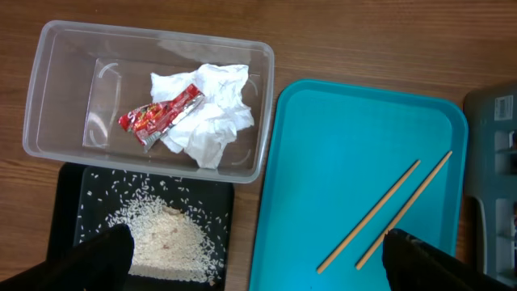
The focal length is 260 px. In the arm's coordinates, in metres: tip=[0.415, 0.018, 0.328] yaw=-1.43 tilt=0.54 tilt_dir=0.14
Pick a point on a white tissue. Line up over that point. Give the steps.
White tissue: pixel (212, 117)
Spot straight below the gripper: (258, 184)
Gap right in the picture ~ -0.073 m
Gap up in the picture ~ 0.104 m
Picture right, in the arm's axes = (cos(yaw), sin(yaw)) = (cos(-1.43), sin(-1.43)) = (0.140, -0.990)
Picture up, in the arm's axes = (-sin(yaw), cos(yaw)) = (0.990, 0.140)
Move = gap right * picture right + gap up * picture up = -0.073 * (0.140, -0.990) + 0.104 * (0.990, 0.140) = (0.093, 0.087) m
New position = tip + move = (0.415, 0.018) + (0.093, 0.087) = (0.508, 0.105) m
Distance to move = sqrt(0.093**2 + 0.087**2) = 0.127 m
Lined up to begin with (within 0.02 m)? 0.127 >= 0.02, so no
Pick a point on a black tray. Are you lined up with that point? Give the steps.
Black tray: pixel (69, 202)
Spot straight below the gripper: (258, 184)
Gap right in the picture ~ -0.301 m
Gap up in the picture ~ -0.031 m
Picture right, in the arm's axes = (cos(yaw), sin(yaw)) = (cos(-1.43), sin(-1.43)) = (0.140, -0.990)
Picture up, in the arm's axes = (-sin(yaw), cos(yaw)) = (0.990, 0.140)
Move = gap right * picture right + gap up * picture up = -0.301 * (0.140, -0.990) + (-0.031) * (0.990, 0.140) = (-0.073, 0.294) m
New position = tip + move = (0.415, 0.018) + (-0.073, 0.294) = (0.342, 0.312) m
Distance to move = sqrt((-0.073)**2 + 0.294**2) = 0.303 m
Lined up (within 0.02 m)? 0.303 >= 0.02, so no
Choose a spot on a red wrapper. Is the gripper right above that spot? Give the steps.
Red wrapper: pixel (162, 115)
Spot straight below the gripper: (258, 184)
Gap right in the picture ~ -0.148 m
Gap up in the picture ~ 0.104 m
Picture right, in the arm's axes = (cos(yaw), sin(yaw)) = (cos(-1.43), sin(-1.43)) = (0.140, -0.990)
Picture up, in the arm's axes = (-sin(yaw), cos(yaw)) = (0.990, 0.140)
Move = gap right * picture right + gap up * picture up = -0.148 * (0.140, -0.990) + 0.104 * (0.990, 0.140) = (0.082, 0.161) m
New position = tip + move = (0.415, 0.018) + (0.082, 0.161) = (0.497, 0.179) m
Distance to move = sqrt(0.082**2 + 0.161**2) = 0.181 m
Lined up (within 0.02 m)? 0.181 >= 0.02, so no
